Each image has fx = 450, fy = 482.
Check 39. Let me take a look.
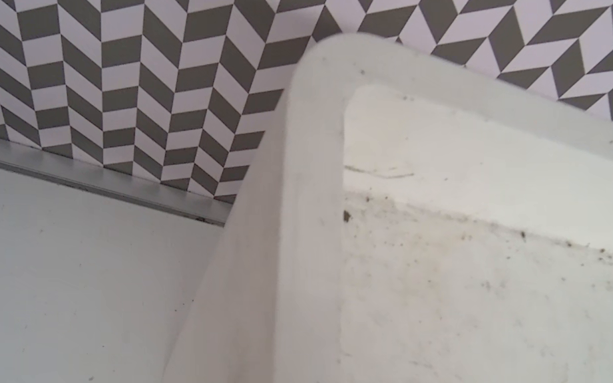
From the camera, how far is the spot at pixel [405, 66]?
5 inches
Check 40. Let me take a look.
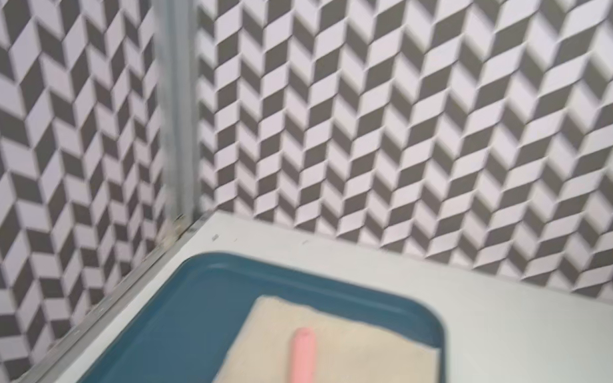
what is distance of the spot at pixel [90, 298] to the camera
15 inches
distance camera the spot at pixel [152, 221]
18 inches
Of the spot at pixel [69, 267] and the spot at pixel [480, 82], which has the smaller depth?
The spot at pixel [69, 267]
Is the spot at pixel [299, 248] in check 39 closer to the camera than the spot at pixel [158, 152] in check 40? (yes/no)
Yes
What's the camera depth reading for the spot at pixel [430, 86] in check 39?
5 inches
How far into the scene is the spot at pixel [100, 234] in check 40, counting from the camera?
15 inches
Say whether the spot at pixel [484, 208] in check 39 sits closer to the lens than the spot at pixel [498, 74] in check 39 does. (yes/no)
Yes
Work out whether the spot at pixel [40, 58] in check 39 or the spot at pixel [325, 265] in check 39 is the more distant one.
The spot at pixel [40, 58] in check 39
